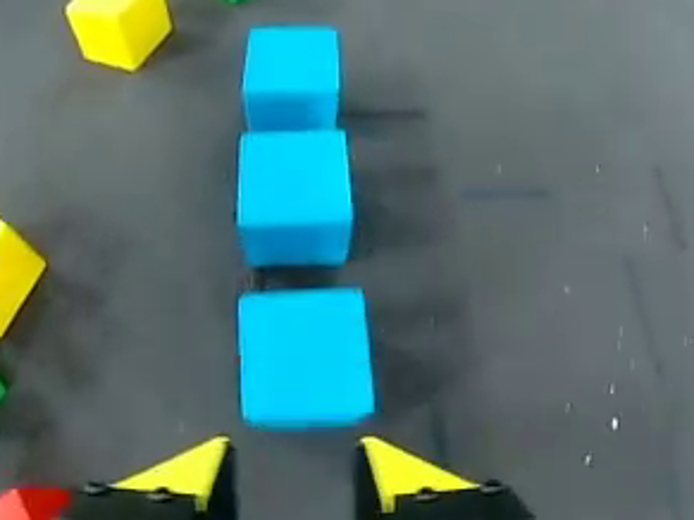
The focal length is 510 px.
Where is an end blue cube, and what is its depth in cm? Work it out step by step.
Position in the image: (306, 358)
Opposite edges: (306, 289), (306, 428)
Apparent size = 428 - 289 = 139 px
Physical size ≈ 3.2 cm
Distance from the camera = focal length · physical size / apparent size = 510 · 3.2 / 139 = 11.7 cm
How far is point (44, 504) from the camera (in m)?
0.11
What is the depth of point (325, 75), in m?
0.15
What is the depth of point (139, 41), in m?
0.18
